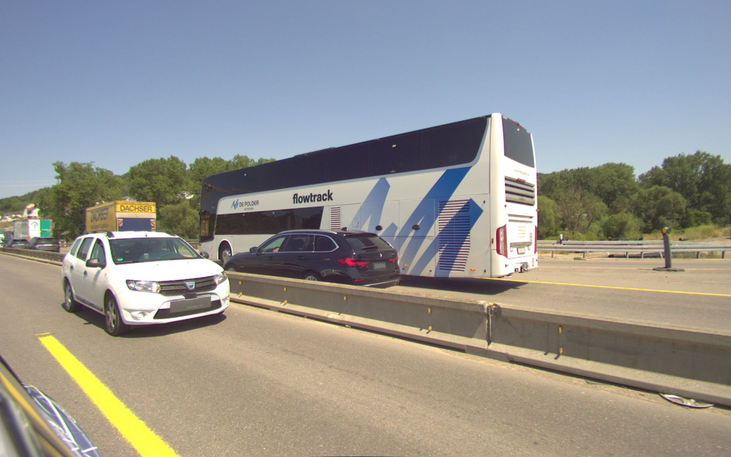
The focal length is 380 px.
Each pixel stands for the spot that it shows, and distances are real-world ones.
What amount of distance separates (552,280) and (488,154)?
451 cm

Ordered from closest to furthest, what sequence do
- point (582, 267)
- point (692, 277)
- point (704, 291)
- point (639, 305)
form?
point (639, 305) < point (704, 291) < point (692, 277) < point (582, 267)

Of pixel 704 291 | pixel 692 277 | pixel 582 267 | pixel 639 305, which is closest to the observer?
pixel 639 305

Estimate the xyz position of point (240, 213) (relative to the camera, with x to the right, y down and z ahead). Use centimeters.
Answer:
(-462, -51, 1473)

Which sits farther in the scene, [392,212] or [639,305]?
[392,212]

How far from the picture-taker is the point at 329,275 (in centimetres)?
721

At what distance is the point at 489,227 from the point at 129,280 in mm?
7042

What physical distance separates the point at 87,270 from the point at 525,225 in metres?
8.62

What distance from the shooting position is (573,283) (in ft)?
32.5

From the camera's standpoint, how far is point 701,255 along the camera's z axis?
20279 millimetres

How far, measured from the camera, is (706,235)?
3859 cm

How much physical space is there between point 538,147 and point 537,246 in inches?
93.1

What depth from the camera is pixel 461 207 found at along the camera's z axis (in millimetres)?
8643

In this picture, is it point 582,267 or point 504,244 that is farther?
point 582,267

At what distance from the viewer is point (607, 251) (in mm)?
19204

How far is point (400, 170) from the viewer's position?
9809 mm

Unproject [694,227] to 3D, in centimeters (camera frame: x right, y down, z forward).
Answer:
(3579, 3, 4059)

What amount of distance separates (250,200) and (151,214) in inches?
655

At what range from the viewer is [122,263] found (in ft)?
22.4

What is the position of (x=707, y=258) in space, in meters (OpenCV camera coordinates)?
(16.92, 1.50, 18.51)

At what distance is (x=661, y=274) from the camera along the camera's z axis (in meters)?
12.0

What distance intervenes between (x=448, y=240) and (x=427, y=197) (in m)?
1.15

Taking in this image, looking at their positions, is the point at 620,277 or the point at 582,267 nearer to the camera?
the point at 620,277
